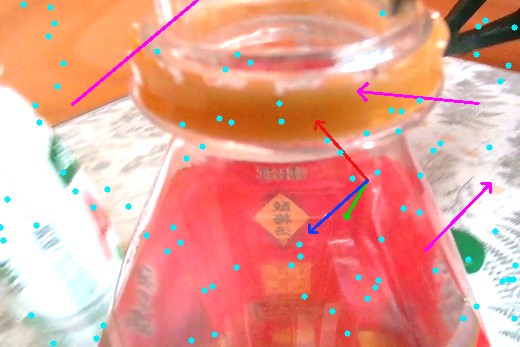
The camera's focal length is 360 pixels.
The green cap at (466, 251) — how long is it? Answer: 34mm
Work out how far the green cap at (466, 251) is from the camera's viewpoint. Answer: 289mm
